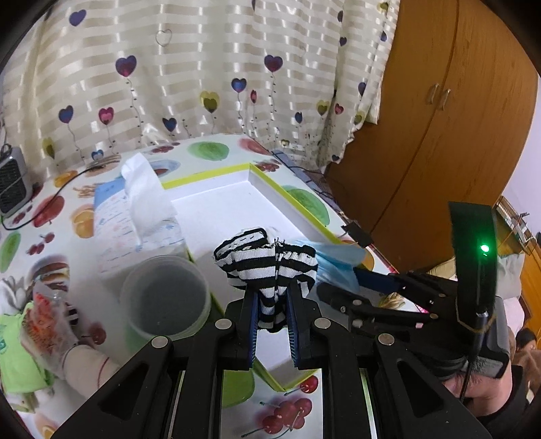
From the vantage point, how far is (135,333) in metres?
0.148

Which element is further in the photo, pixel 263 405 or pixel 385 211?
pixel 385 211

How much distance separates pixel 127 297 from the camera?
11.9cm

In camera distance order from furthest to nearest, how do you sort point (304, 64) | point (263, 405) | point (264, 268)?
1. point (304, 64)
2. point (263, 405)
3. point (264, 268)

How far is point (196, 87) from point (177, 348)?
24.92 inches

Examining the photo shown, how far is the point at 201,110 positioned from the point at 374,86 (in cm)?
69.8

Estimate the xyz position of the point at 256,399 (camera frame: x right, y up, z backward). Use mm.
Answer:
(-12, -144, -132)

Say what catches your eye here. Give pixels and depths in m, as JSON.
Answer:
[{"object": "striped sock", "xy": [267, 260], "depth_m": 0.103}]

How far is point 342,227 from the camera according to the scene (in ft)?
1.012

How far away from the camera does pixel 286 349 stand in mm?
169

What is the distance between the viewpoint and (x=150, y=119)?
462 millimetres

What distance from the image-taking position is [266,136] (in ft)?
2.415

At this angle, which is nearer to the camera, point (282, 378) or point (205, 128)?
point (282, 378)

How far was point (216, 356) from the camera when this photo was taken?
6.0 centimetres

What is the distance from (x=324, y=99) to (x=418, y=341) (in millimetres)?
886

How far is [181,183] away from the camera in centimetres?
27.2

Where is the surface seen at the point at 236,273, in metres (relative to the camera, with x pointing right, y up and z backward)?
(-0.017, -0.022, -0.105)

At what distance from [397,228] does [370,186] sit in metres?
0.238
